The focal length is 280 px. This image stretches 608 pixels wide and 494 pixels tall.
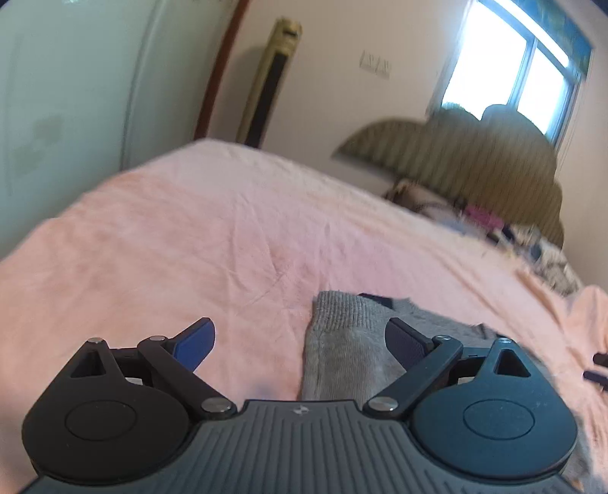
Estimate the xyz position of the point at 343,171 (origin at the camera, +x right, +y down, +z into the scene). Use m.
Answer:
(0.235, -0.451, 1.502)

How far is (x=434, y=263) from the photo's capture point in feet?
1.736

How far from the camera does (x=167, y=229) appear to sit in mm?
319

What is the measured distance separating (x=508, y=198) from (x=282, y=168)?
1628 millimetres

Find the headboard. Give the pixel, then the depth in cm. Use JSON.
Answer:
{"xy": [475, 160], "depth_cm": 137.5}

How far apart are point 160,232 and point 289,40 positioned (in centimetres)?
113.0

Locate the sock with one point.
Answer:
(342, 342)

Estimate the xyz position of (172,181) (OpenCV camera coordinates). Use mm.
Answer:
(-209, -119, 421)

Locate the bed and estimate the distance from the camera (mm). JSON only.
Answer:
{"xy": [190, 247], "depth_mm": 309}

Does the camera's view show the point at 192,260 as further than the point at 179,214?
No

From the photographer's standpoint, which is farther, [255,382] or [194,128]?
[194,128]

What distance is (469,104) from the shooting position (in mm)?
1278

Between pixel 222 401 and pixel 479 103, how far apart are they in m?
1.875

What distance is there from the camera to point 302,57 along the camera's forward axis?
3.901 feet

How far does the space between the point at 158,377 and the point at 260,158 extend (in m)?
0.674

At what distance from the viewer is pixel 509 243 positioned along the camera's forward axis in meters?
1.167

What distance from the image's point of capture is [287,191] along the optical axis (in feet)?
1.817

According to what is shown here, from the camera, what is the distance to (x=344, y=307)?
286 millimetres

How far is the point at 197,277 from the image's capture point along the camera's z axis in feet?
0.904

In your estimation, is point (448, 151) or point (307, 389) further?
point (448, 151)
